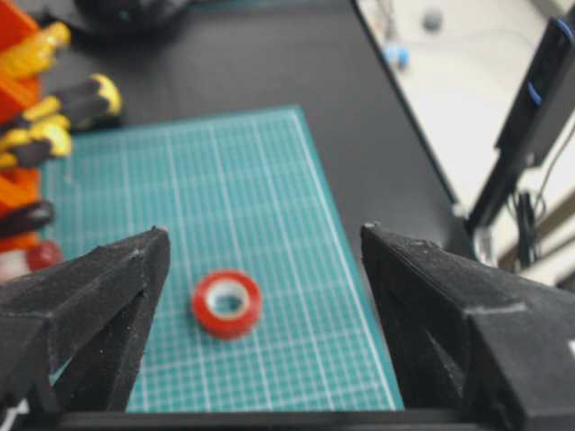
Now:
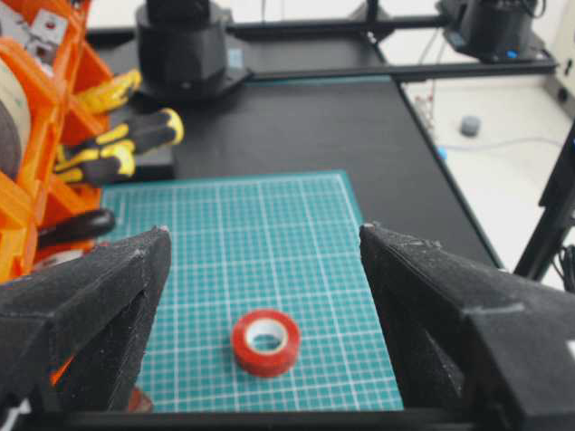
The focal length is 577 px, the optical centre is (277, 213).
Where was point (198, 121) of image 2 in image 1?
[140, 58]
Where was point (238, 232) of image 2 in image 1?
[193, 183]
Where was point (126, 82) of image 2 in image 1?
[51, 38]
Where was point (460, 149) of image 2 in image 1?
[420, 46]
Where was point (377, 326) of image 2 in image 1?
[338, 276]
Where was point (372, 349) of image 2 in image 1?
[333, 304]
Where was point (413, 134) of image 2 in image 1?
[369, 59]
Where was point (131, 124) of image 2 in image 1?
[61, 95]
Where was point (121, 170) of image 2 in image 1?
[58, 151]
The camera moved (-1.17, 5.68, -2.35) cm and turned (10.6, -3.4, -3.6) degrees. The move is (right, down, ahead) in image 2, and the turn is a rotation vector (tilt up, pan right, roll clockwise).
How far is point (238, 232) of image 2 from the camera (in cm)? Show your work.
Same point in image 1: (193, 183)
Lens distortion: small
With the camera's turn undone = (193, 183) rotated by (-10.6, 3.4, 3.6) degrees = (226, 286)
Parallax in y = 286 - 232 = 54 px
Pixels from centre = 286 - 213 = 73 px
Depth = (focal length * move down - pixels from centre * move ahead) / parallax = (577 * 5.68 - 73 * (-2.35)) / 54 = (3277.36 - (-171.55)) / 54 = 3448.91 / 54 = 63.9 cm
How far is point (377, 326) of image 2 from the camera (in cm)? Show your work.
Same point in image 1: (338, 276)
Lens distortion: small
With the camera's turn undone = (338, 276) rotated by (-10.6, 3.4, 3.6) degrees = (368, 394)
Parallax in y = 394 - 326 = 68 px
Pixels from centre = 394 - 213 = 181 px
Depth = (focal length * move down - pixels from centre * move ahead) / parallax = (577 * 5.68 - 181 * (-2.35)) / 68 = (3277.36 - (-425.35)) / 68 = 3702.71 / 68 = 54.5 cm
